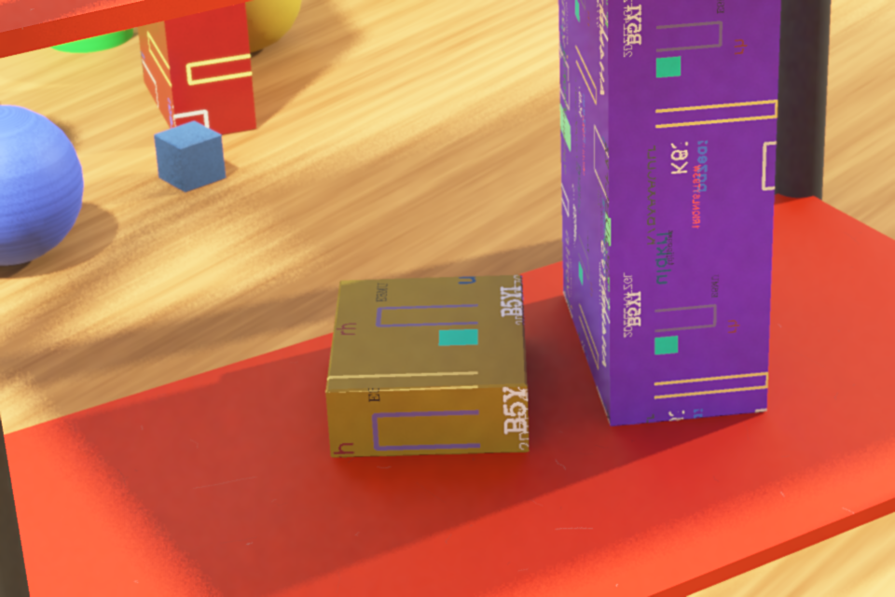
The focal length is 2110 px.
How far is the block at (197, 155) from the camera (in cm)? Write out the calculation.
True span ≈ 3.0 cm
Edge pixels: (157, 160), (223, 152)
Span in the image = √((223 − 157)² + (160 − 152)²) = 66 px
Depth = focal length × true span ÷ span in the image = 2110 × 3.0 ÷ 66 = 95.9 cm
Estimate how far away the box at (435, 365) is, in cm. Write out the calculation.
True span ≈ 6.8 cm
Edge pixels: (329, 369), (525, 363)
Span in the image = √((525 − 329)² + (369 − 363)²) = 196 px
Depth = focal length × true span ÷ span in the image = 2110 × 6.8 ÷ 196 = 73.2 cm
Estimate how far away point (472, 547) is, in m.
0.68
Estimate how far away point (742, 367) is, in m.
0.74
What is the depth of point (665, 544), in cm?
67.7
